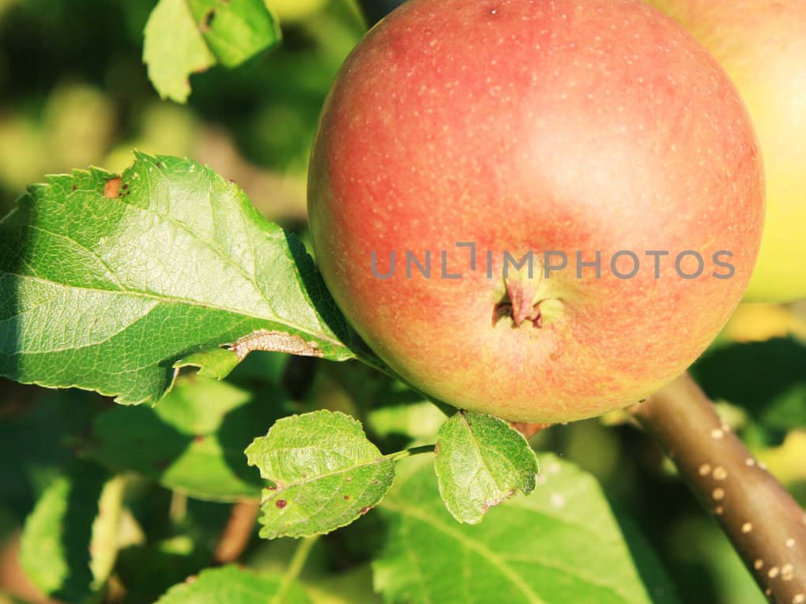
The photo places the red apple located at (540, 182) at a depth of 232 millimeters.
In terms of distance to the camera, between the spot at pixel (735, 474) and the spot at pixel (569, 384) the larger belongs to the spot at pixel (735, 474).
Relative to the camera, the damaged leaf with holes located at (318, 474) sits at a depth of 249 millimeters.
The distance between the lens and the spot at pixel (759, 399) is 375 millimeters.
